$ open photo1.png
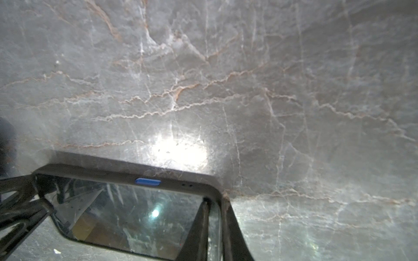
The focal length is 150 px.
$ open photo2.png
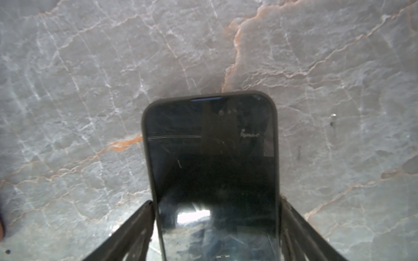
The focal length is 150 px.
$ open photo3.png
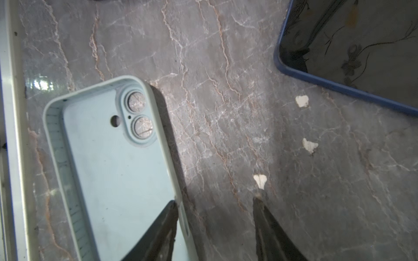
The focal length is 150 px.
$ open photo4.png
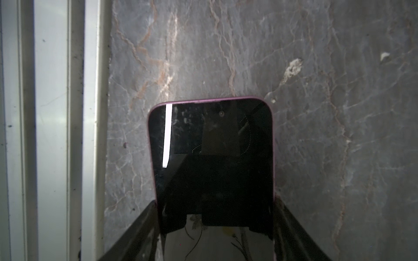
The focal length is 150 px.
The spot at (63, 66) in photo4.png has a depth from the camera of 88 mm.
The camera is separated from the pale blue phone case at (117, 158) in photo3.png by 107 mm.
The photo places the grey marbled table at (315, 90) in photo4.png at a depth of 88 mm.
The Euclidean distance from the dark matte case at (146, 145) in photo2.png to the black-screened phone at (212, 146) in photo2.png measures 38 mm.
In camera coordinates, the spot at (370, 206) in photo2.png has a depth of 97 mm.
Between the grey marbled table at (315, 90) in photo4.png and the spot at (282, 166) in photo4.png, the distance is 48 mm.
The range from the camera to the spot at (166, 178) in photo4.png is 85 mm.
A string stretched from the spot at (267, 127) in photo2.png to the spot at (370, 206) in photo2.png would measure 90 mm.
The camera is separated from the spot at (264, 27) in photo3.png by 105 mm.
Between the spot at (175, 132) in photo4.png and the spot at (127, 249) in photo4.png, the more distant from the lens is the spot at (175, 132) in photo4.png.
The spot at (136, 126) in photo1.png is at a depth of 95 mm.
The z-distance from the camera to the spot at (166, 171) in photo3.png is 106 mm.
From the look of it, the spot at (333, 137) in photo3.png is 102 mm from the camera.
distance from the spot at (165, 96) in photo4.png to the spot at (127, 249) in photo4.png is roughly 71 mm
